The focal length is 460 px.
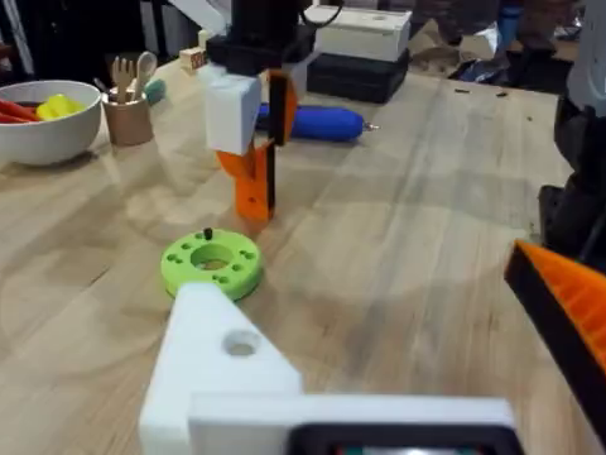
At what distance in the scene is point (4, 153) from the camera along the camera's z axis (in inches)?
21.33

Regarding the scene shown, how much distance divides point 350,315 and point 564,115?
25.8 cm

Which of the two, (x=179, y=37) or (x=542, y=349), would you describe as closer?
(x=542, y=349)

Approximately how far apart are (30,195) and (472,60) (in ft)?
4.593

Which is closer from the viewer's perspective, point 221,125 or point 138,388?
point 138,388

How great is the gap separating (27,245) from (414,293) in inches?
14.73

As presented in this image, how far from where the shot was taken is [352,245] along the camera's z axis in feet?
1.525

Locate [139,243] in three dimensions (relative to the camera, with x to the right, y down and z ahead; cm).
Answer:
(-16.3, 1.6, 45.7)

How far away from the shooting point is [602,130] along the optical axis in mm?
377

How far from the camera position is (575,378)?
174mm

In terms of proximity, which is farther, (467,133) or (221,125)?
(467,133)

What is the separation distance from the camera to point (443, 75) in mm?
1448

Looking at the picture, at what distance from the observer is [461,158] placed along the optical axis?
63.2 centimetres

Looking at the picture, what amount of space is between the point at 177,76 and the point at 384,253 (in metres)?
0.616

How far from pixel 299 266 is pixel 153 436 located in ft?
1.074

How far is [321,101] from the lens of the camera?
790 mm

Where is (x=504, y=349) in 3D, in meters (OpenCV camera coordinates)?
(0.159, 0.096, 0.364)

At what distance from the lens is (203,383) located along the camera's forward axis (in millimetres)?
119

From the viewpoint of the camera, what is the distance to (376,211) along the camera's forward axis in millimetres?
519

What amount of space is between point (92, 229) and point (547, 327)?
426mm

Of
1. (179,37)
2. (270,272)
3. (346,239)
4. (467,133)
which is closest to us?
(270,272)

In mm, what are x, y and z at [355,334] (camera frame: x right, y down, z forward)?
(42, 86, 370)

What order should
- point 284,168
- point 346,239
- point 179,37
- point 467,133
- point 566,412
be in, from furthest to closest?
point 179,37, point 467,133, point 284,168, point 346,239, point 566,412
